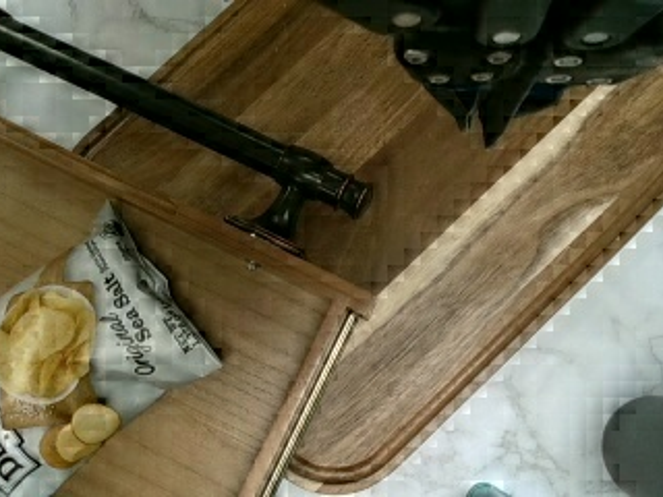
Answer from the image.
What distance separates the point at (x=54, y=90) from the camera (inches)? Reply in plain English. The point at (x=54, y=90) is at a depth of 18.8 in.
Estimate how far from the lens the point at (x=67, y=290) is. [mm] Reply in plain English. The point at (x=67, y=290) appears at a camera distance of 385 mm.
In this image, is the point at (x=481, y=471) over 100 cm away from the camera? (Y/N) N
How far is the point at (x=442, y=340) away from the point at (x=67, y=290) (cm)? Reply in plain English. Going straight from the point at (x=442, y=340) to the point at (x=67, y=290) covers 23.7 cm.
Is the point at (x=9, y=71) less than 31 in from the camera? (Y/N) Y
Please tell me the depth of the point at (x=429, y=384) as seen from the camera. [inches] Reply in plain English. Along the camera's viewing axis, the point at (x=429, y=384) is 16.7 in out.
